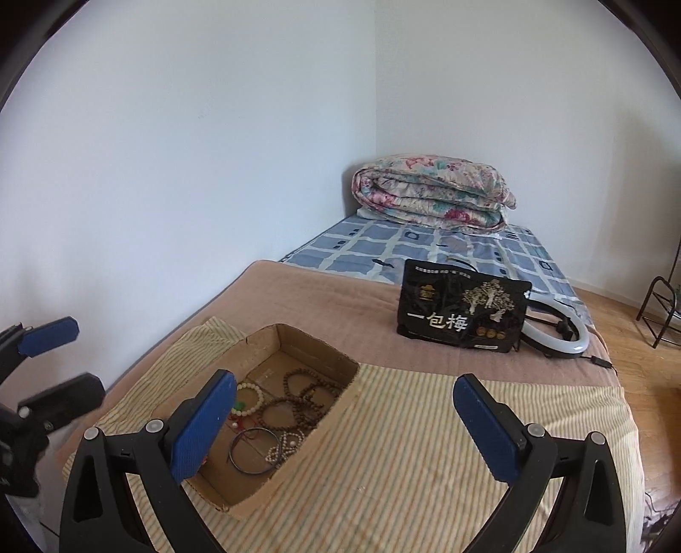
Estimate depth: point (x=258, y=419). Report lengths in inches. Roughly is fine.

13 inches

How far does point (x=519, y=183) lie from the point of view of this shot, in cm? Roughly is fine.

120 centimeters

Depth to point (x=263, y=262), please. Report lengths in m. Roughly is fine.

0.71 meters

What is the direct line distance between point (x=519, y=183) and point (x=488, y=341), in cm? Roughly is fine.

135 centimeters

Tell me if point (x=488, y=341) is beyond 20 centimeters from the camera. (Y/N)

Y

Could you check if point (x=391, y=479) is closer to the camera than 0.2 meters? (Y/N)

N

